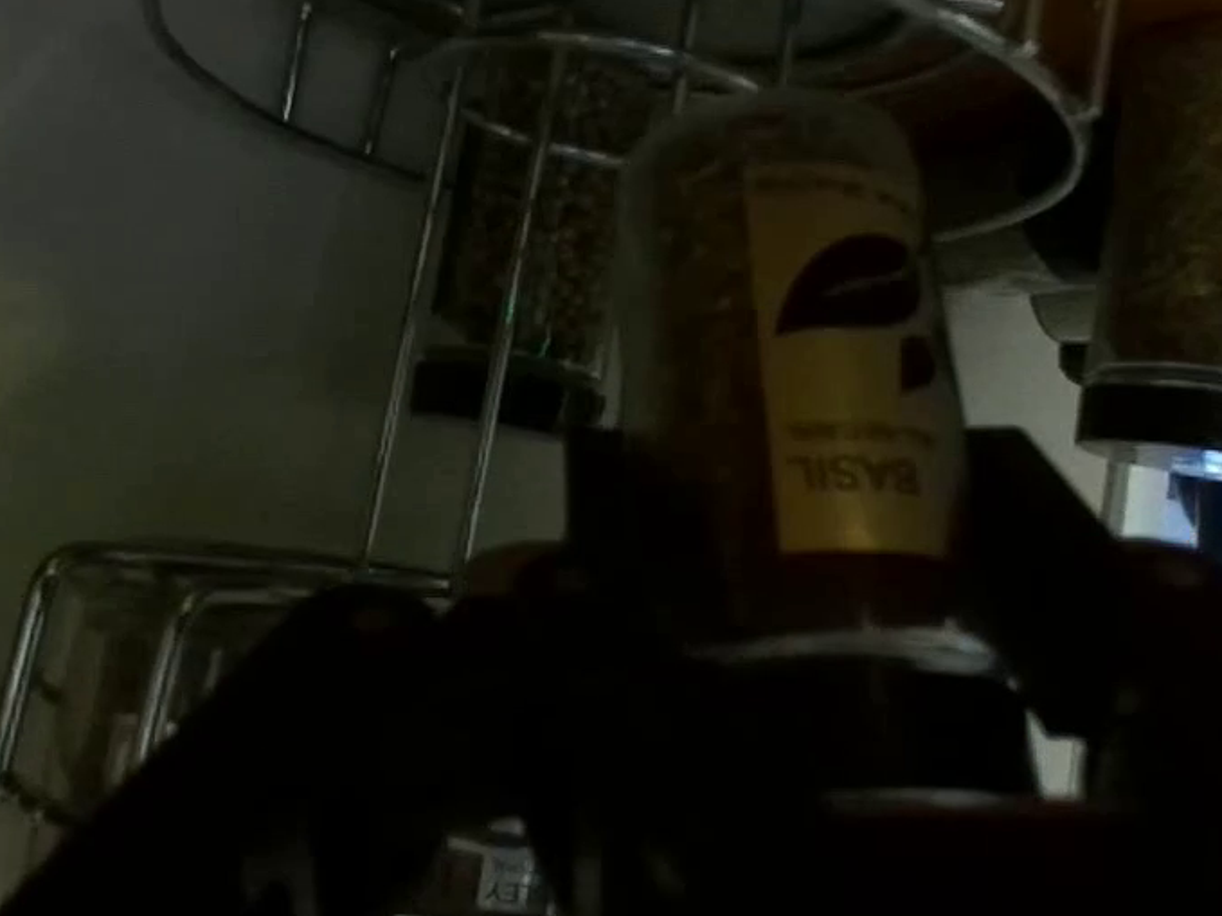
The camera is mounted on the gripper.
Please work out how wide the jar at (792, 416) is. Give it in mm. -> Around 38 mm across.
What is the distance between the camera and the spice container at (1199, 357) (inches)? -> Approximately 10.2 in.
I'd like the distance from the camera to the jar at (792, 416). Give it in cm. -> It's 14.6 cm away.
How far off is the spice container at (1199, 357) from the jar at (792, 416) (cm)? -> Around 15.0 cm.
